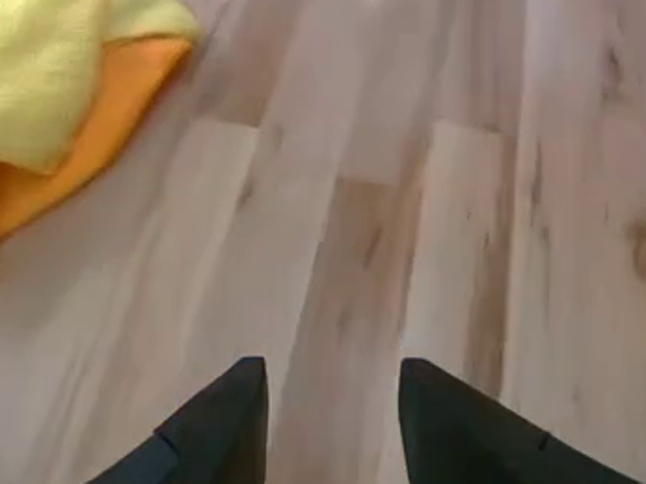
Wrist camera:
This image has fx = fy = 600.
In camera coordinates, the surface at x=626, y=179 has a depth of 12.6 inches.
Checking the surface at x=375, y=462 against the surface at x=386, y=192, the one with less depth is the surface at x=375, y=462.
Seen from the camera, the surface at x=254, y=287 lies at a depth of 10.5 inches.
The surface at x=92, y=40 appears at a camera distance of 11.6 inches.
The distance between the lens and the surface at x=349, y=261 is 11.0 inches.
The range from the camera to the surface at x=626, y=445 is 9.6 inches.
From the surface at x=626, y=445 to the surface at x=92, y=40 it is 11.8 inches.
